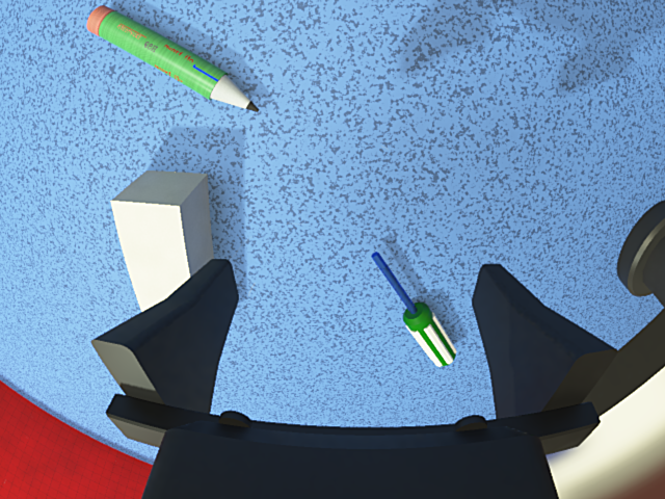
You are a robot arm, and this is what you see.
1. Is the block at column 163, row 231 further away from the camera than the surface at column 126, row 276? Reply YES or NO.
NO
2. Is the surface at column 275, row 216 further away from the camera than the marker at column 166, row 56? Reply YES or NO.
YES
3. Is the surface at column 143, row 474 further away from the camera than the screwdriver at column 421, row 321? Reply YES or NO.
YES
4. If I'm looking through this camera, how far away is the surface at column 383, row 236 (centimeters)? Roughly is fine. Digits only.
19
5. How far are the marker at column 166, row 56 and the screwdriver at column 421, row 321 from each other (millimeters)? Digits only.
205
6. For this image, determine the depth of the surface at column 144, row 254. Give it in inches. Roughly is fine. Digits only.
6
